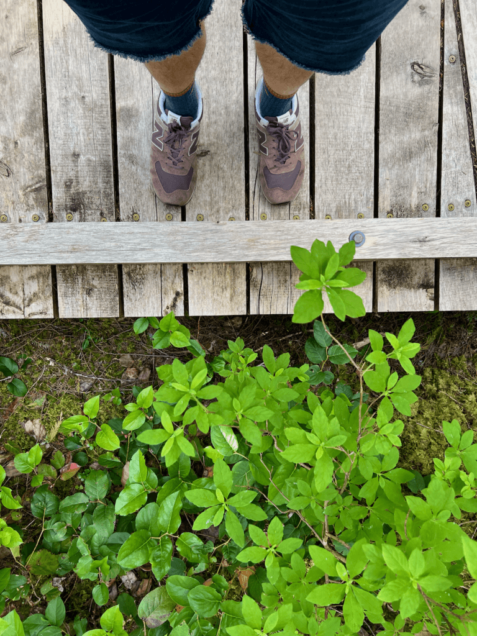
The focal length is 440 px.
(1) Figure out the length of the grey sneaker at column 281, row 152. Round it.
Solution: 11 in
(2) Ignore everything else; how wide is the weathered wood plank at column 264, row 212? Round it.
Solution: 5 in
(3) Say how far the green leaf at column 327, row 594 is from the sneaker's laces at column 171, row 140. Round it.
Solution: 35 in
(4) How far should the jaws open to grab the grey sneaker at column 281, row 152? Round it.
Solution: 4 in
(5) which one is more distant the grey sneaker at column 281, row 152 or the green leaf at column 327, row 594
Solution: the grey sneaker
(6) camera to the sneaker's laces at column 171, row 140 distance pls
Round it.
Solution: 38 in
